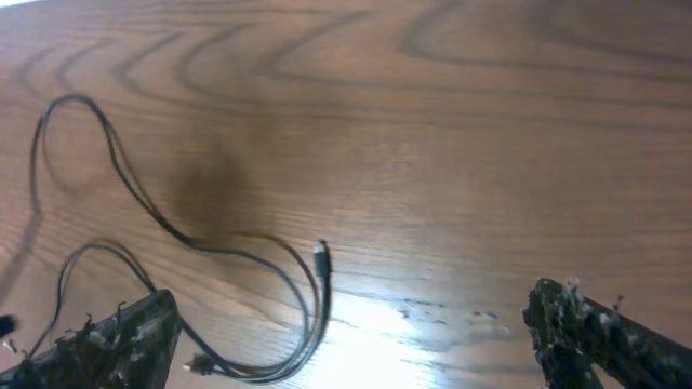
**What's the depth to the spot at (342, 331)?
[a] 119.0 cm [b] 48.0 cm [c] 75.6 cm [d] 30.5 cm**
[d]

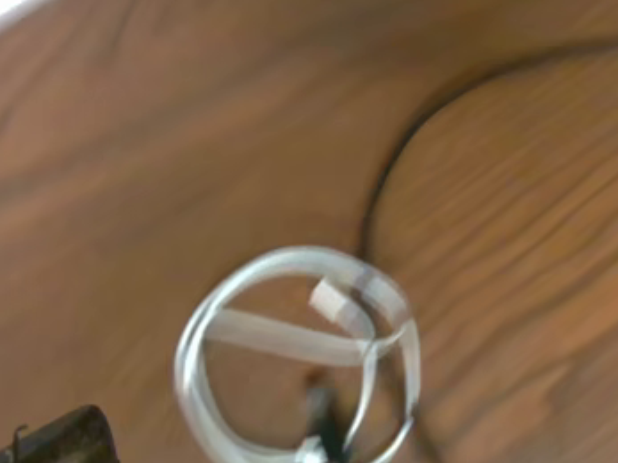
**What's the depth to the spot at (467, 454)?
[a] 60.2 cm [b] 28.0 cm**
[b]

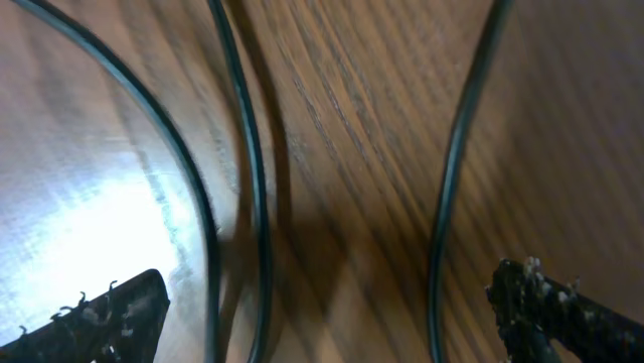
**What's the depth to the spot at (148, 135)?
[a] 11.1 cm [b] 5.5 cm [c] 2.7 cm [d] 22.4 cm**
[a]

